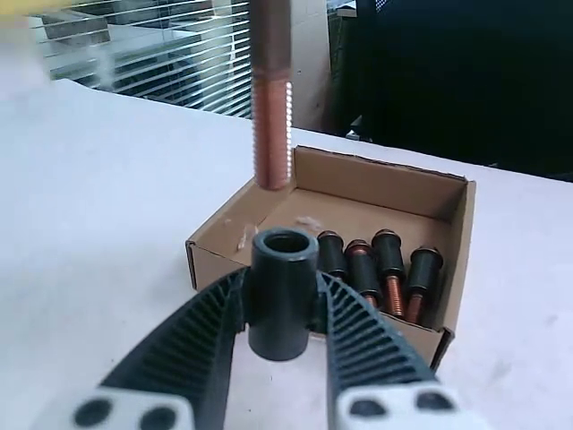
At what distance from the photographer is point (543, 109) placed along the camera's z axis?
56.4cm

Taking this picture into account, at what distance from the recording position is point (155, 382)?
83 millimetres

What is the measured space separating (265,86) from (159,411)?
2.74 inches

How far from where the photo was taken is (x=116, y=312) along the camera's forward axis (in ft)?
0.826

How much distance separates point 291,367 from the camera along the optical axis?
21.8 cm

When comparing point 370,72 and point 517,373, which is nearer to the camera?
point 517,373

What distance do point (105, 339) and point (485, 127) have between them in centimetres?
58.5

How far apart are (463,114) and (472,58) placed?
81 mm

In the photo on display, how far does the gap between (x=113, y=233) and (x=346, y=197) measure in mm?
195

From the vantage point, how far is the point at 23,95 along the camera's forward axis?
1.935ft

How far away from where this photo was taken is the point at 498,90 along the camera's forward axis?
577mm

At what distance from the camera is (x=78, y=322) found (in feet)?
0.804

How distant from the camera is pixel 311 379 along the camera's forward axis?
213mm

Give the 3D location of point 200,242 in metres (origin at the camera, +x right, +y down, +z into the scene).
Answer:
(-0.058, 0.017, 0.250)

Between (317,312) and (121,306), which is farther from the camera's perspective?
(121,306)

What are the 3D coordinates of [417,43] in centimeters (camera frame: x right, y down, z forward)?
(18.0, -25.1, 59.2)

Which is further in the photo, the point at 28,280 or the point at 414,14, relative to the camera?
the point at 414,14

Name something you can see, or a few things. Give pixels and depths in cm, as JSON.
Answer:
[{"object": "black sleeve", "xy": [285, 287], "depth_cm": 11.7}]
